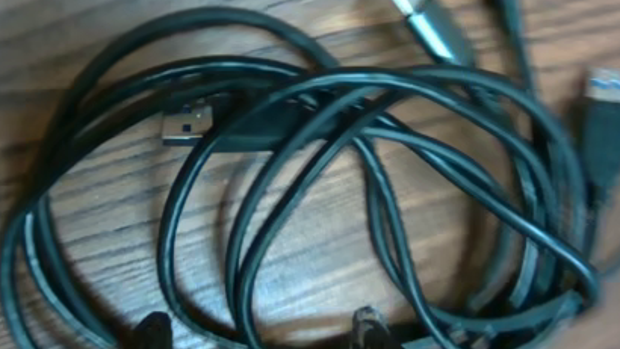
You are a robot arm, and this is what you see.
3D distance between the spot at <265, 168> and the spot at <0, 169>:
7.0 cm
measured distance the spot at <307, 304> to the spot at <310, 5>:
9.4 cm
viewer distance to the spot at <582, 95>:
17.8 cm
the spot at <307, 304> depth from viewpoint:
16.4 cm
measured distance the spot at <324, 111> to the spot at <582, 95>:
10.2 cm
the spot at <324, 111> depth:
13.3 cm
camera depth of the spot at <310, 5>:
13.8 cm
